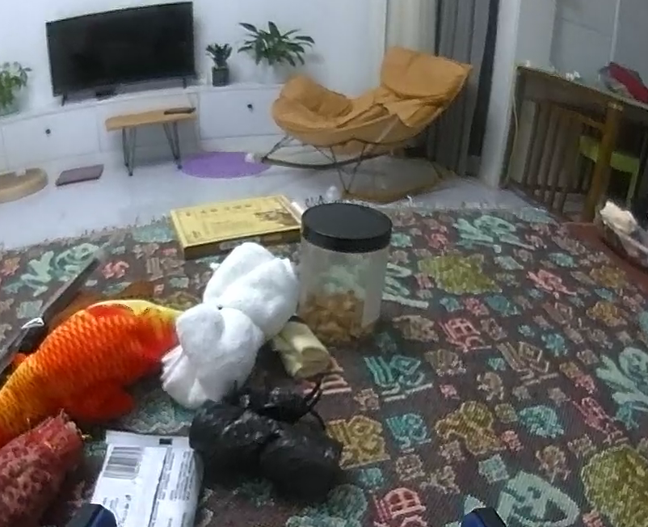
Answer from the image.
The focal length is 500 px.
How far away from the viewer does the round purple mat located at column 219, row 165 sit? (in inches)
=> 110.0 inches.
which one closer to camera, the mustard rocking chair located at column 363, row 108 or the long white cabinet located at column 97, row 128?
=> The mustard rocking chair.
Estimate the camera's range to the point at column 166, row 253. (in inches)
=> 22.8 inches.
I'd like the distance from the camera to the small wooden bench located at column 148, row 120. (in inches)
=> 104.8 inches.
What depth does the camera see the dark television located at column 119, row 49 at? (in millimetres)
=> 2653 millimetres.
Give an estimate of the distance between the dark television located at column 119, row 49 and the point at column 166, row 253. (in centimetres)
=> 265.2 centimetres.
